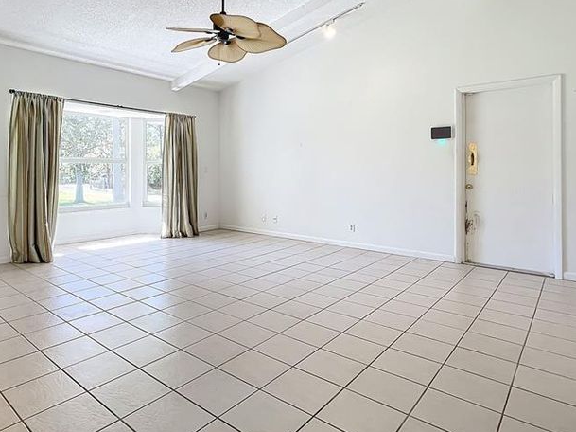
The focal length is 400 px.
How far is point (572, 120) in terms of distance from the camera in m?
4.58

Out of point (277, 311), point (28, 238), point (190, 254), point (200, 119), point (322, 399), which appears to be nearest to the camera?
point (322, 399)

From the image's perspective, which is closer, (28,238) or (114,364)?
(114,364)

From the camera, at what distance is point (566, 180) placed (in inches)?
185

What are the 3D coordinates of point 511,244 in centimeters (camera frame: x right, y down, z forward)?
(250, 28, 512)

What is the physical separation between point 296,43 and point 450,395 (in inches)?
202

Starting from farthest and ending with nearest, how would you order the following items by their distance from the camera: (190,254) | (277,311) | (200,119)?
1. (200,119)
2. (190,254)
3. (277,311)

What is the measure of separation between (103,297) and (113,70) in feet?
12.2

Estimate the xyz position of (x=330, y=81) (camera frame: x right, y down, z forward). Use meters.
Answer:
(0.61, -2.06, 6.03)

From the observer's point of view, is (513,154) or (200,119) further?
(200,119)

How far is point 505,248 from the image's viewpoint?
16.9 ft

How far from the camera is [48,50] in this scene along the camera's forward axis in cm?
457

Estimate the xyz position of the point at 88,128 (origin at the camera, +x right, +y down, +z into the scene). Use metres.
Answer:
(-3.31, -1.45, 6.01)

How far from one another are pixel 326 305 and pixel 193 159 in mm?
4231

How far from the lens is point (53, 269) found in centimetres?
441

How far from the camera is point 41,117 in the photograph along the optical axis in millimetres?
4594

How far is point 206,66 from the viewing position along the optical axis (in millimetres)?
5836

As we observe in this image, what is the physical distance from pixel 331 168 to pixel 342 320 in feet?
10.8

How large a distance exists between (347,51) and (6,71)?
184 inches

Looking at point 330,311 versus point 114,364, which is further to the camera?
point 330,311

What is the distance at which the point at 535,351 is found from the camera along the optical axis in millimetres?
2927

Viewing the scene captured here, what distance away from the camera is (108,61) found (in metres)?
5.24

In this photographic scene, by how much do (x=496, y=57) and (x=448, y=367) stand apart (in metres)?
3.78
